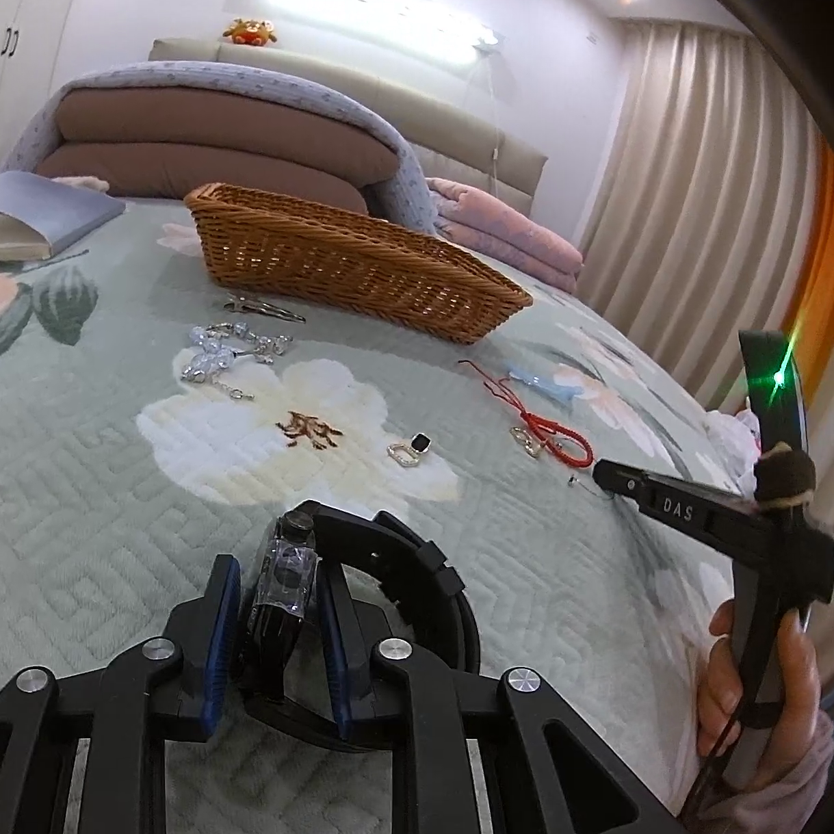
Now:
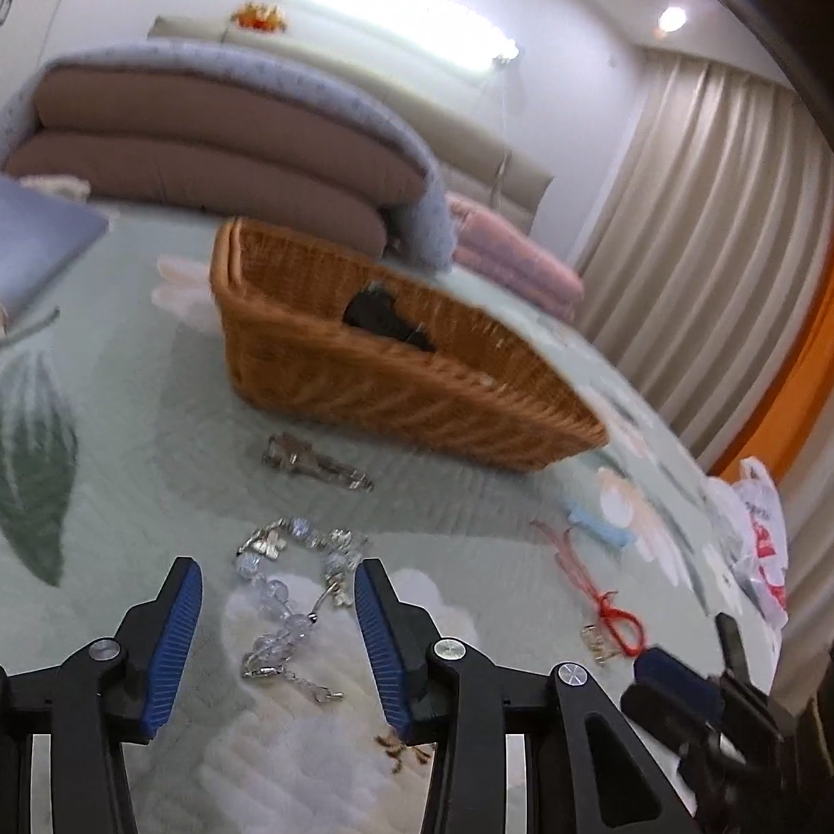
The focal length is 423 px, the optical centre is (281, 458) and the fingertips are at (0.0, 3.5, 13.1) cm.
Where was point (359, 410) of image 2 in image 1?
[301, 277]
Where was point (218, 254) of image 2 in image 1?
[194, 191]
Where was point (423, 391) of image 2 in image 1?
[346, 253]
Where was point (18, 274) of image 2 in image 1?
[58, 226]
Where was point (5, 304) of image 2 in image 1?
[50, 240]
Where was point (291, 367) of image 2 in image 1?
[243, 242]
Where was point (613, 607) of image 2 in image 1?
[544, 422]
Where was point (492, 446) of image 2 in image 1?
[420, 309]
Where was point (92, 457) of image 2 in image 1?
[106, 301]
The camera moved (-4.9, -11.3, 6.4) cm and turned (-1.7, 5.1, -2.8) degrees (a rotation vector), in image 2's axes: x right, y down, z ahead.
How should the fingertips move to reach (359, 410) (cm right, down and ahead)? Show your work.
Same point in image 1: (301, 277)
Lens distortion: too large to triangulate
Depth ≈ 21.6 cm
Right of the camera = (x − centre x) × depth ÷ focal length = (359 − 281) × 21.6 ÷ 423 = 4.0 cm
Down from the camera = (y − centre y) × depth ÷ focal length = (410 − 458) × 21.6 ÷ 423 = -2.5 cm
Offset = (right, down, depth) − fingertips = (4.0, -2.5, 21.6) − (0.0, 3.5, 13.1) = (4.0, -6.0, 8.5) cm
Would the fingertips close on that exact spot? no
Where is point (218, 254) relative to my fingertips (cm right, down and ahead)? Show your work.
Same point in image 1: (194, 191)
Lens distortion: too large to triangulate
Depth ≈ 20.1 cm
Right of the camera ≈ -3.3 cm
Down from the camera ≈ -10.6 cm
Offset = (right, down, depth) − fingertips = (-3.3, -10.6, 20.1) − (0.0, 3.5, 13.1) = (-3.3, -14.1, 7.0) cm
Would the fingertips close on that exact spot? no
